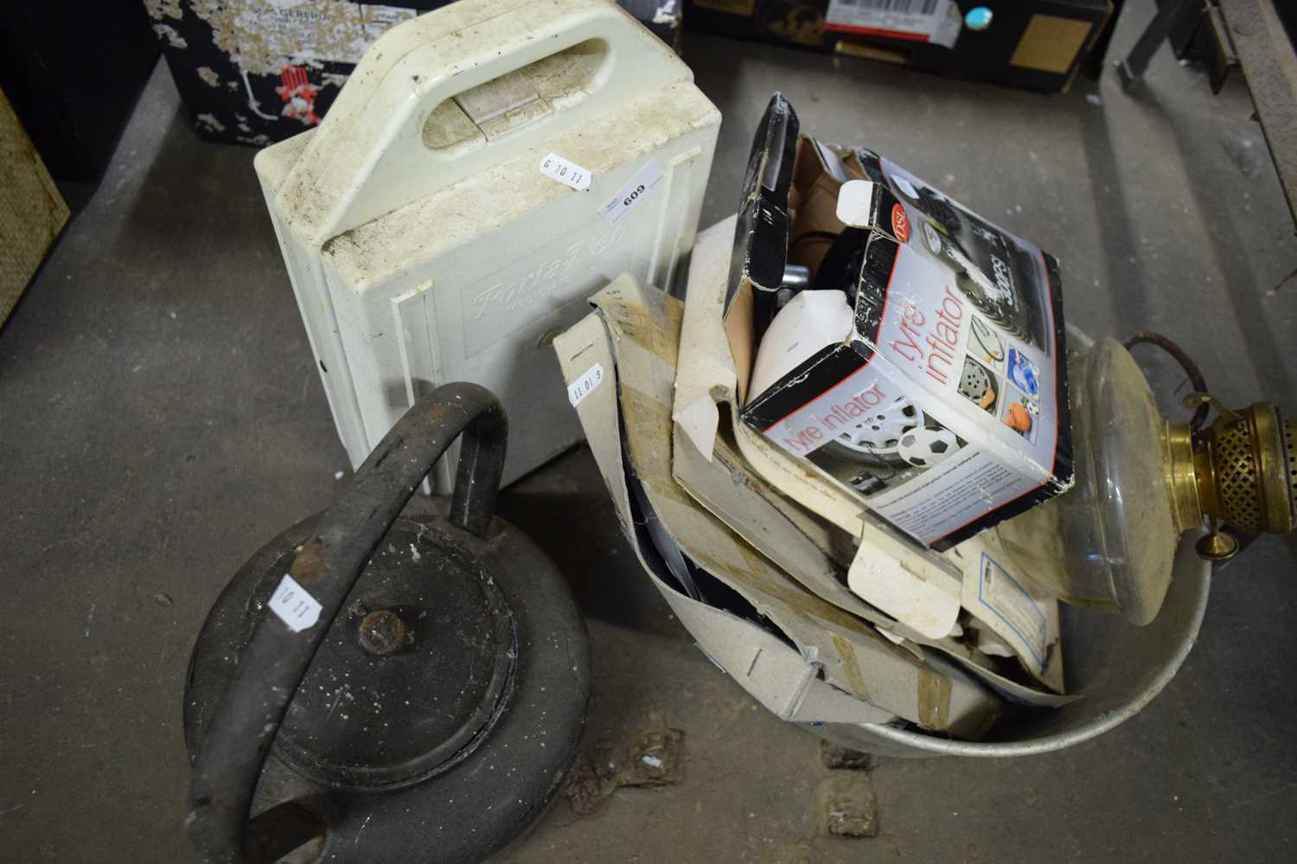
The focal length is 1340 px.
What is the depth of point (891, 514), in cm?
68.7
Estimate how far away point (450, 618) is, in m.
0.630
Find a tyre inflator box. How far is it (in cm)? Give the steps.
Position in the image: (904, 340)
Edges: (757, 134), (1021, 511)
Apparent span = √((1021 − 757)² + (511 − 134)²) = 460 px
True span ≈ 22.5 cm
Depth = focal length × true span / apparent span = 1340 × 22.5 / 460 = 65.5 cm
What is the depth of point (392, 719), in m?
0.601
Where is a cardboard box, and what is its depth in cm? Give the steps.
Position in the image: (816, 547)
Edges: (680, 365), (1057, 703)
Apparent span = √((1057 − 680)² + (703 − 365)²) = 506 px
True span ≈ 25.8 cm
Depth = focal length × true span / apparent span = 1340 × 25.8 / 506 = 68.3 cm
